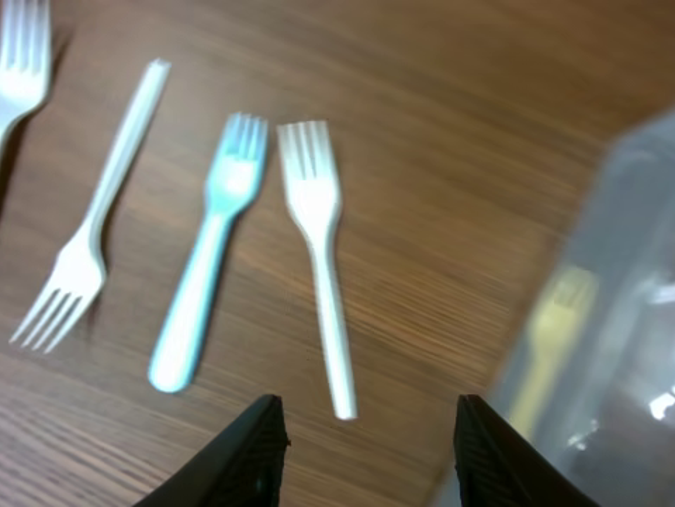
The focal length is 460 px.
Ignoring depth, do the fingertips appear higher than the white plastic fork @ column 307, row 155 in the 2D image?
Nope.
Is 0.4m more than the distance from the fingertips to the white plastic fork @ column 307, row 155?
Yep.
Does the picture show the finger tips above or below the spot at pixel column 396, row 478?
Above.
